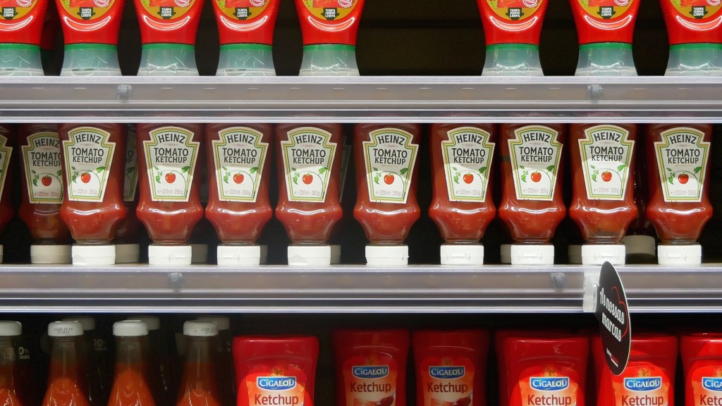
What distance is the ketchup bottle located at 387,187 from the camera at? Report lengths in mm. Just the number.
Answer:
1123
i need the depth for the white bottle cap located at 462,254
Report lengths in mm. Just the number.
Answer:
1113
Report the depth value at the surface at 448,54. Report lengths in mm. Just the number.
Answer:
1329
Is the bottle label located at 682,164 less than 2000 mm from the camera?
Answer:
Yes.
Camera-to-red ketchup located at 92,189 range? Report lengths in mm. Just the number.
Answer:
1123
